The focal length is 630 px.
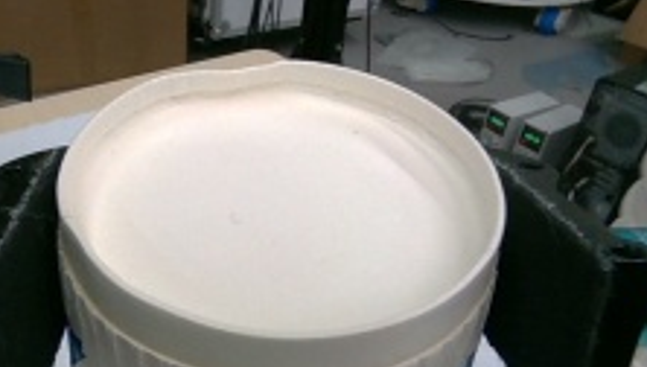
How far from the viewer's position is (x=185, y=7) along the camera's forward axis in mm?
2075

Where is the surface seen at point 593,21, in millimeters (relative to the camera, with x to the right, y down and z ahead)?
(1187, -720, 3149)

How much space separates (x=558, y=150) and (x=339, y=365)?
1911mm

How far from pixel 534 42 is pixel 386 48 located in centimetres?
66.5

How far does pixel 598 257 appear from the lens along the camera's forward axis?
0.272 ft

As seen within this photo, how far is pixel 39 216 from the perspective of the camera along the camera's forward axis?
3.38 inches

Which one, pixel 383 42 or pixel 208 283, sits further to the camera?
pixel 383 42

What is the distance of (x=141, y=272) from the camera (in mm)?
81

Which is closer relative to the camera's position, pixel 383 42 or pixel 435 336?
pixel 435 336

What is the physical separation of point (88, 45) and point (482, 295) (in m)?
2.047

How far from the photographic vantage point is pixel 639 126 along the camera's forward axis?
1.553 meters

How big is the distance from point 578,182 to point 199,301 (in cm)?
177.9

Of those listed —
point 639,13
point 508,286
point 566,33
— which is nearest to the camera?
point 508,286

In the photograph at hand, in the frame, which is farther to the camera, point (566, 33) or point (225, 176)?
point (566, 33)

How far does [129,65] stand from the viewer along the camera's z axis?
6.729ft

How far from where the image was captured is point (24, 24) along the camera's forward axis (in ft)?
5.898

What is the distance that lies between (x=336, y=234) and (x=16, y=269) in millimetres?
45

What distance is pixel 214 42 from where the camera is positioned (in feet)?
7.238

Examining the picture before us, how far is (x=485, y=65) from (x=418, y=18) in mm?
496

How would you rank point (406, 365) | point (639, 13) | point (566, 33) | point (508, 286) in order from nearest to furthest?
point (406, 365)
point (508, 286)
point (639, 13)
point (566, 33)

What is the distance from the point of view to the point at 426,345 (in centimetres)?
8.2

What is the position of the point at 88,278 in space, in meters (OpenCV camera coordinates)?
(-0.031, 0.012, 0.079)

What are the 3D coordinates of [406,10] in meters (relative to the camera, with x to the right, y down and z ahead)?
(0.357, -0.781, 3.037)
